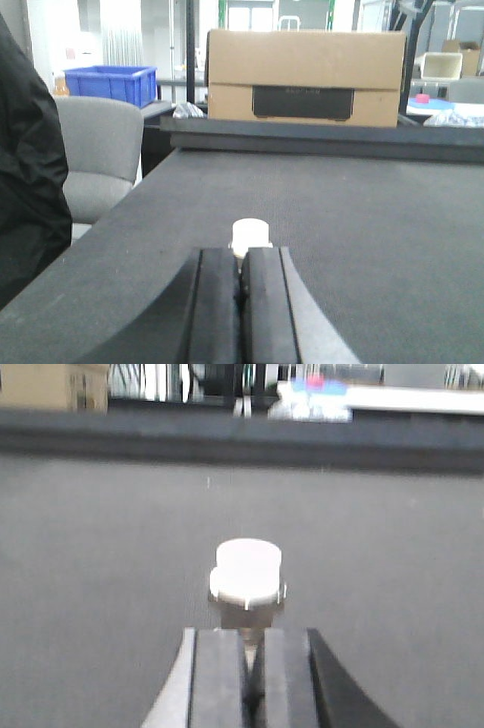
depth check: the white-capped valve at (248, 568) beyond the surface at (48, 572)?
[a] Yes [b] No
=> [b]
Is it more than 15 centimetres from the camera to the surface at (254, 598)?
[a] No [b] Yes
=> [b]
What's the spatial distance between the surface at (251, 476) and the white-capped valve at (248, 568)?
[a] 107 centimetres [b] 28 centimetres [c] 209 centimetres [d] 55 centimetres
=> [d]
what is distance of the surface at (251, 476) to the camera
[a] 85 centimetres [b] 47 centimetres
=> [a]
